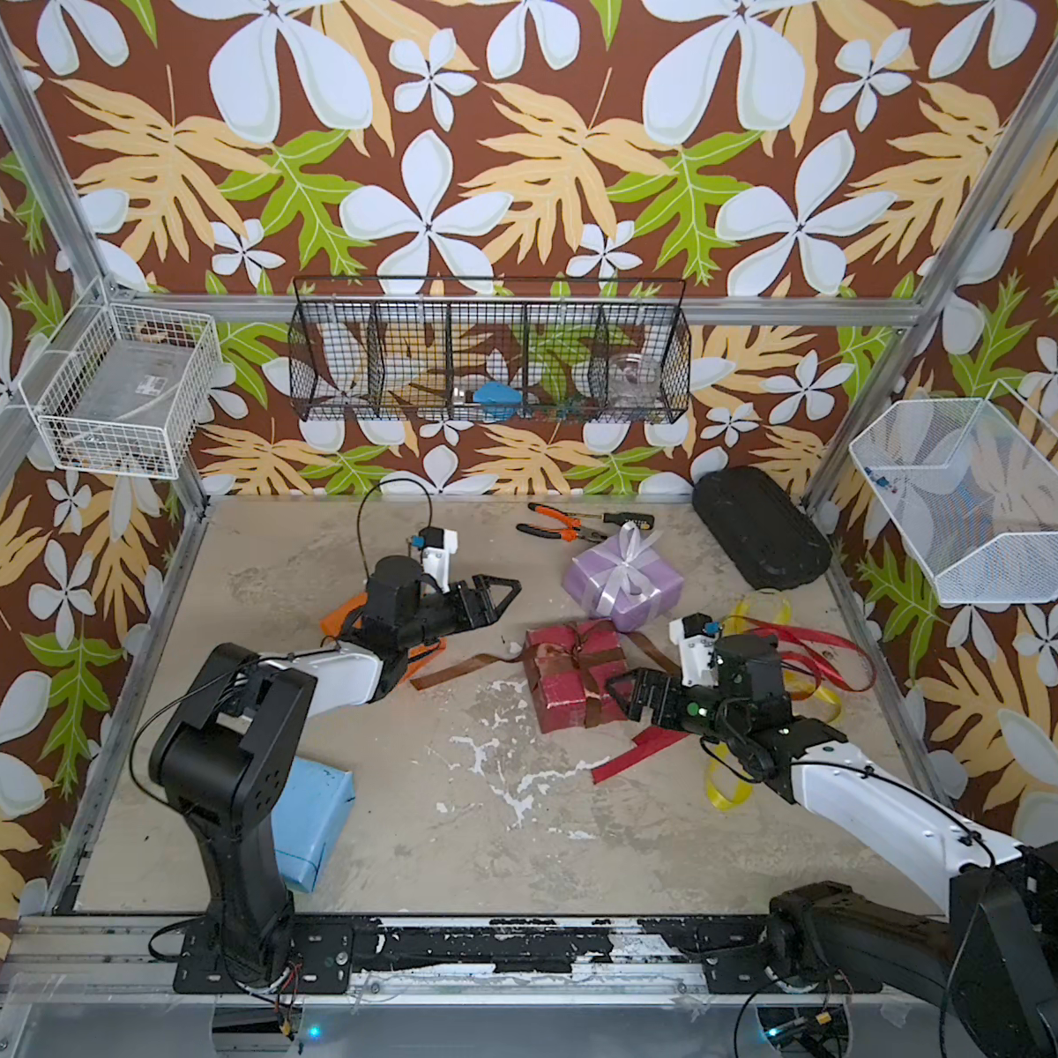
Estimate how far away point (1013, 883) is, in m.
0.453
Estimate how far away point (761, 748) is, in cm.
65.1
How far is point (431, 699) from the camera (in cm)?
97.4
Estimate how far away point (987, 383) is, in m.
0.842
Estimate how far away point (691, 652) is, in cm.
80.8
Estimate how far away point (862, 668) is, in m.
1.016
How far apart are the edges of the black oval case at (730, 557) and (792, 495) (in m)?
0.175
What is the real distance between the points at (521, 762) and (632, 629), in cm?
28.2
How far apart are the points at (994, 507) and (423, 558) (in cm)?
74.1
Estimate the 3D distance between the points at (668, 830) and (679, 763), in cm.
9.8
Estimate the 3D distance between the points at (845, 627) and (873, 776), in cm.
58.3
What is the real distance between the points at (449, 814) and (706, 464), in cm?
78.0
